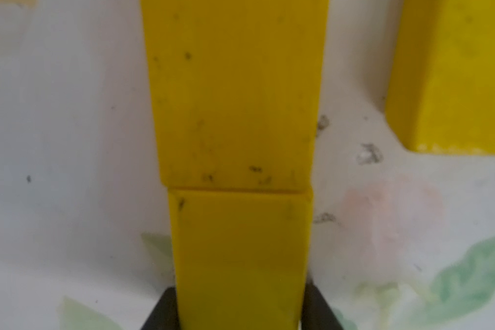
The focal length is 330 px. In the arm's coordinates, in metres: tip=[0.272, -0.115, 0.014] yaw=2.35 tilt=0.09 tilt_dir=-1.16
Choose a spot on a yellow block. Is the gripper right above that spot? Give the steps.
Yellow block: pixel (239, 234)
Spot straight below the gripper: (244, 306)
Error right in the image ≈ 0.000 m
Error up in the image ≈ 0.036 m
Image right, in the arm's axes = (cos(yaw), sin(yaw)) = (cos(2.35), sin(2.35)) = (-0.703, 0.711)
Image up, in the arm's axes = (-sin(yaw), cos(yaw)) = (-0.711, -0.703)
Move = error right · image right + error up · image up = 0.000 · (-0.703, 0.711) + 0.036 · (-0.711, -0.703) = (-0.026, -0.025) m
Goal = tip + move = (0.272, -0.115) + (-0.026, -0.025) = (0.246, -0.140) m
Distance to move = √((-0.026)² + (-0.025)²) = 0.036 m
Lined up (within 0.02 m)? 0.036 ≥ 0.02, so no
